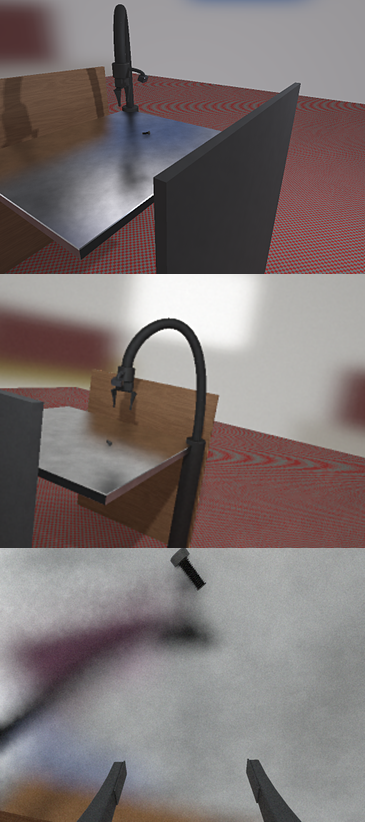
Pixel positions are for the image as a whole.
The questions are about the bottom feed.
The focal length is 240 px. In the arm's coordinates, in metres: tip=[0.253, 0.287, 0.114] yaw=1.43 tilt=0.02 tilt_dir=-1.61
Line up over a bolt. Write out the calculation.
Bolt: at (187, 566)
Where the gripper would land: (186, 679)
Gap right in the image ≈ 0.001 m
Gap up in the image ≈ 0.100 m
Image right, in the arm's axes = (cos(yaw), sin(yaw)) = (cos(1.43), sin(1.43)) = (0.140, 0.990)
Image up, in the arm's axes = (-sin(yaw), cos(yaw)) = (-0.990, 0.140)
Move = gap right × image right + gap up × image up = 0.001 × (0.140, 0.990) + 0.100 × (-0.990, 0.140) = (-0.099, 0.015) m
New position = tip + move = (0.253, 0.287) + (-0.099, 0.015) = (0.154, 0.302) m
Distance to move = √((-0.099)² + 0.015²) = 0.100 m
Already lined up (within 0.02 m)? 0.100 ≥ 0.02, so no
